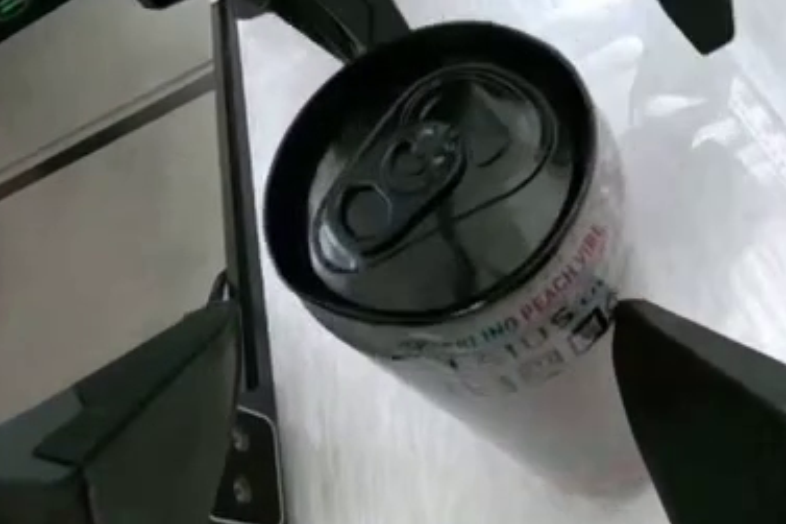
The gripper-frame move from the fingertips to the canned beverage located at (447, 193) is 0.001 meters right, 0.023 meters up and 0.003 meters forward.
